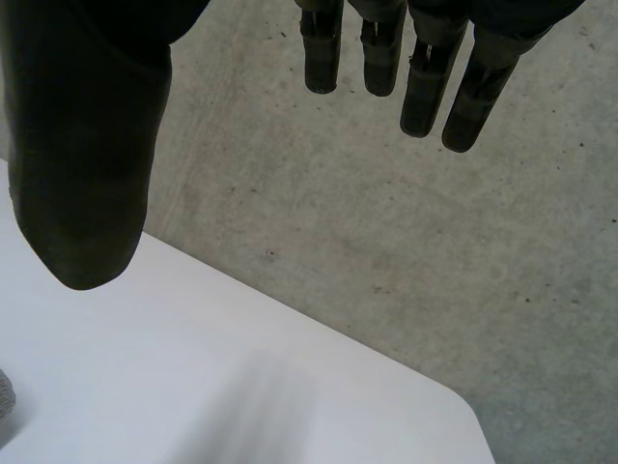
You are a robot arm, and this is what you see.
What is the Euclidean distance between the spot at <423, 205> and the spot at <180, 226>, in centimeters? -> 44.4 cm
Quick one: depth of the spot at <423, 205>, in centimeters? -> 64.1 cm
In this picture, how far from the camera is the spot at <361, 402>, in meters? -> 0.533 m
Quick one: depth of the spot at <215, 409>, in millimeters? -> 409 mm
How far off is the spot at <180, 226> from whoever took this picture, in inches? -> 28.3 in
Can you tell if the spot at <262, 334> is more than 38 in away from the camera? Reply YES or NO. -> NO
